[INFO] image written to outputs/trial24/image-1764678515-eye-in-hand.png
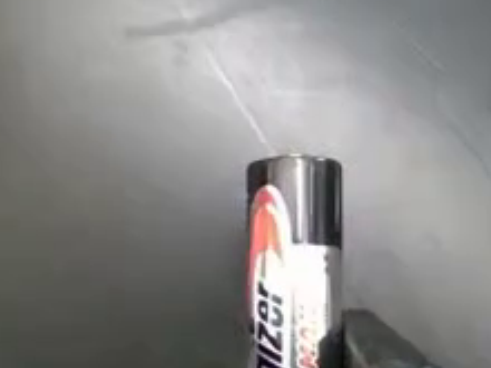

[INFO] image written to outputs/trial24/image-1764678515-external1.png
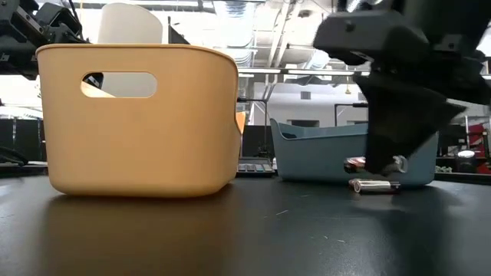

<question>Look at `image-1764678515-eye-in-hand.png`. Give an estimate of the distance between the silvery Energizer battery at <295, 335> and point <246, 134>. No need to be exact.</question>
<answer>56 mm</answer>
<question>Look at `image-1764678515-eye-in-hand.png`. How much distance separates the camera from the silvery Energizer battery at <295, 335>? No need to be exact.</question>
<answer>92 mm</answer>
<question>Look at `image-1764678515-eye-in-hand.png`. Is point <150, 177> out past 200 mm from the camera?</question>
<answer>no</answer>
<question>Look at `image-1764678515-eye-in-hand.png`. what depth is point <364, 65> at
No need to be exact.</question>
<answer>144 mm</answer>
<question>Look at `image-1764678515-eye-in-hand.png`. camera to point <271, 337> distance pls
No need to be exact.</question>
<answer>93 mm</answer>
